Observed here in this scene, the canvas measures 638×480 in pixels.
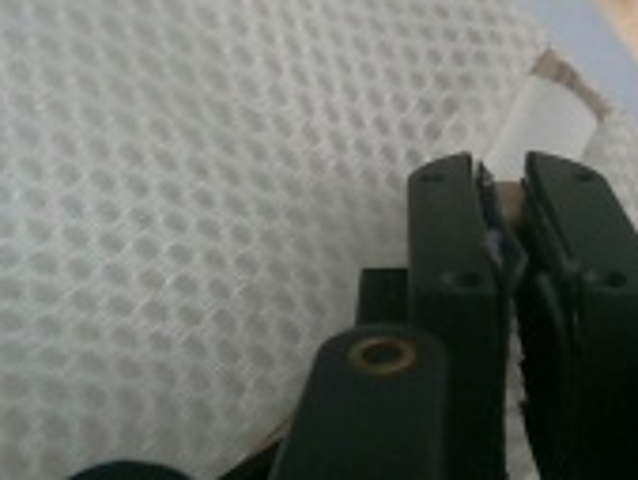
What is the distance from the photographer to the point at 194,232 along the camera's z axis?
11.1 centimetres

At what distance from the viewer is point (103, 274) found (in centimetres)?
10.7

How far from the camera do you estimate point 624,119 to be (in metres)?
0.130

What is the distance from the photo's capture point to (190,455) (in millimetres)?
97

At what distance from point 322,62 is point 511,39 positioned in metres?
0.029

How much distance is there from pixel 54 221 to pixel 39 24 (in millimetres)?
27

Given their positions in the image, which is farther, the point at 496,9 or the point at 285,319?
the point at 496,9

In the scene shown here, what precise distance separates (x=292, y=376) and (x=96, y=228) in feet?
0.107

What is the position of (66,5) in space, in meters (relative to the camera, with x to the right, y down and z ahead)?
(-0.033, -0.031, 0.112)

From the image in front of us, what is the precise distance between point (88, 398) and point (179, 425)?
0.012m

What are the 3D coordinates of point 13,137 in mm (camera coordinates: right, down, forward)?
(-38, -13, 108)

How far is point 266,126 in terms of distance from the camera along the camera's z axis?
0.386ft

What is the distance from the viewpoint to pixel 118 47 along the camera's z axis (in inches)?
4.46

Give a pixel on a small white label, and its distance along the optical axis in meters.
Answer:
(549, 122), 0.117 meters

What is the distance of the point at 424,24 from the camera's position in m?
0.125

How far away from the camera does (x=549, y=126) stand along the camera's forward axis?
0.385 ft
